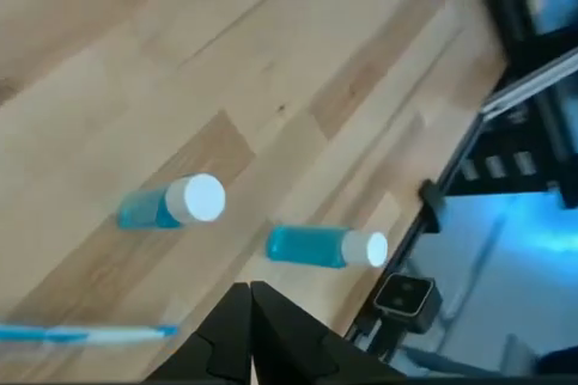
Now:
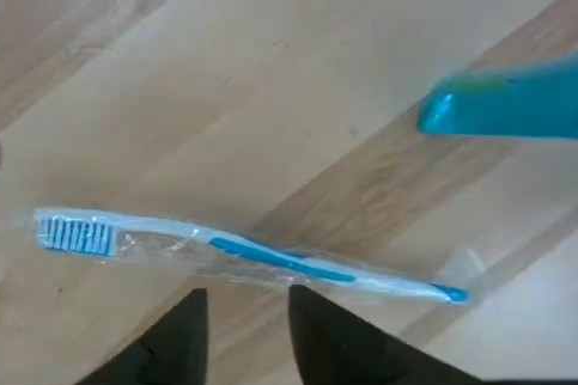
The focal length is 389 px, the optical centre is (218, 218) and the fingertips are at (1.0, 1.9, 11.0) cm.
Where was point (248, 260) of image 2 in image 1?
[6, 341]
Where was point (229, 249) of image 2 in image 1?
out of view
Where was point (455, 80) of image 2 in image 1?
[133, 196]
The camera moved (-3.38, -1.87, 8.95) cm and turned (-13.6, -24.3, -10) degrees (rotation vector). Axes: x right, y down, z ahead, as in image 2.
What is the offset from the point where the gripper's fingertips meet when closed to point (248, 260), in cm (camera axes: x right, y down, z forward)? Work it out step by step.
In image 1: (6, 341)
Lens distortion: small
Without the rotation = (6, 341) rotated by (13.6, 24.3, 10) degrees = (185, 216)
Parallax in x = 185 - 248 = -63 px
Pixels from centre = 185 - 218 = -33 px
Depth = (focal length * move right - pixels from centre * move ahead) / parallax = (389 * (-3.38) - (-33) * 8.95) / (-63) = (-1314.82 - (-295.35)) / (-63) = -1019.47 / (-63) = 16.2 cm
Right of the camera = (x - centre x) * depth / focal length = (248 - 218) * 16.2 / 389 = 1.2 cm
Down from the camera = (y - centre y) * depth / focal length = (260 - 218) * 16.2 / 389 = 1.7 cm
From the fingertips = (right, down, depth) - fingertips = (1.2, 1.7, 16.2) - (1.0, 1.9, 11.0) = (0.2, -0.2, 5.2) cm
Between the fingers? no
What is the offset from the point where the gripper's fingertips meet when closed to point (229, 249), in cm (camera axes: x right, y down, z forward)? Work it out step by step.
In image 1: out of view, so can't triangulate
Depth ≈ 15.6 cm
Right of the camera = (x - centre x) * depth / focal length = (229 - 218) * 15.6 / 389 = 0.4 cm
Down from the camera = (y - centre y) * depth / focal length = (249 - 218) * 15.6 / 389 = 1.2 cm
From the fingertips = (right, down, depth) - fingertips = (0.4, 1.2, 15.6) - (1.0, 1.9, 11.0) = (-0.6, -0.7, 4.6) cm
Between the fingers? no
